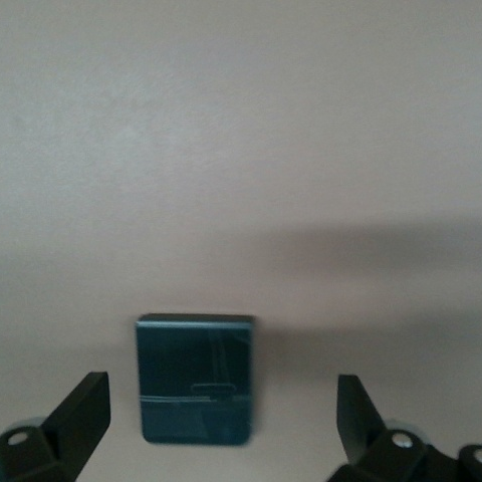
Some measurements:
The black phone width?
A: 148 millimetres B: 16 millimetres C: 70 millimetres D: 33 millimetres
C
